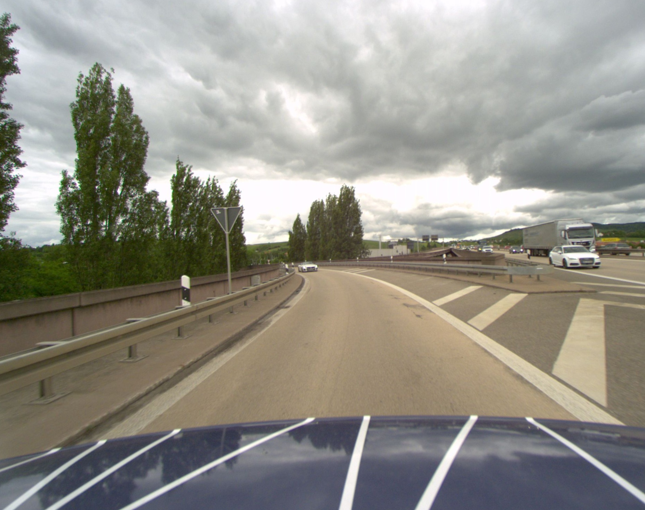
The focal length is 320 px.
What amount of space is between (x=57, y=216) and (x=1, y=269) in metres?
9.21

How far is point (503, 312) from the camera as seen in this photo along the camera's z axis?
801cm

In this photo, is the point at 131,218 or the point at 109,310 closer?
the point at 109,310

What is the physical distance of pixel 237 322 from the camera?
8878mm

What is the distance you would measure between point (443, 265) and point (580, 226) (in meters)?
18.1

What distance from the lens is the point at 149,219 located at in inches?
946

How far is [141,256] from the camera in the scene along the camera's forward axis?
23786mm

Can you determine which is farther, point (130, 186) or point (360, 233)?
point (360, 233)

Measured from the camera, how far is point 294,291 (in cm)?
1606

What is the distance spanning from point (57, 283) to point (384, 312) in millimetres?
26254

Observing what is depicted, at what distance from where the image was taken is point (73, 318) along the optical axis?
17.9 ft

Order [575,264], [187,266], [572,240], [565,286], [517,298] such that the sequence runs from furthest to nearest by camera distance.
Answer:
[187,266] → [572,240] → [575,264] → [565,286] → [517,298]

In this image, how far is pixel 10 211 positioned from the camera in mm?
14015

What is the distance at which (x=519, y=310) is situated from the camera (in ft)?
26.8

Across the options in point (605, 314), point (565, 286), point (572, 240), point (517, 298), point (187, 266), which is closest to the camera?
point (605, 314)

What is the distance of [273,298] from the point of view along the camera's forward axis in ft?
44.6

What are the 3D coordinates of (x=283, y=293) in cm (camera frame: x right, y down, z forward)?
(-164, 182, 1525)

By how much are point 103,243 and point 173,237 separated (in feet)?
46.5

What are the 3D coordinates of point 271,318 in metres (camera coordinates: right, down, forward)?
(-1.36, 1.85, 9.53)

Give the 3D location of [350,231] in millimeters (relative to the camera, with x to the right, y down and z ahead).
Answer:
(6645, -4910, 67037)

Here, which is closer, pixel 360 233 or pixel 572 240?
pixel 572 240

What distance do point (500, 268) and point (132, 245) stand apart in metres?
22.9

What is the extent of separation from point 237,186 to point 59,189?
37.1 meters
